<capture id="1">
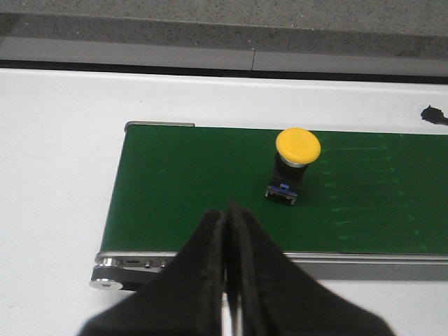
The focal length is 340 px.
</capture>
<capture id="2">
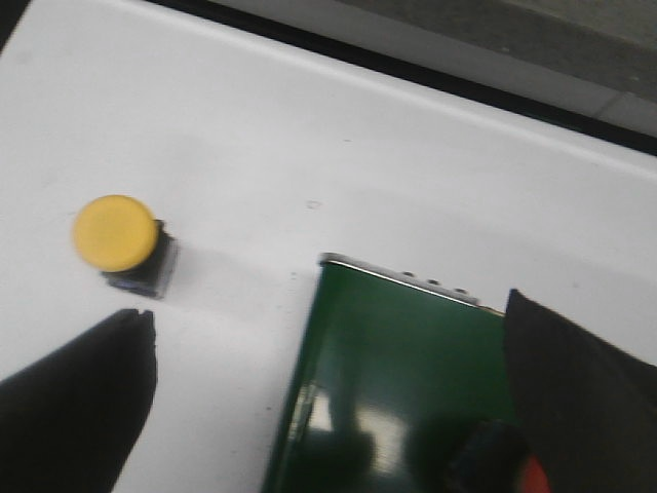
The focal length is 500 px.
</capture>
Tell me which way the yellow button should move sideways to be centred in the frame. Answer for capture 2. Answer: right
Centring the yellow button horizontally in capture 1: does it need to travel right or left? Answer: left
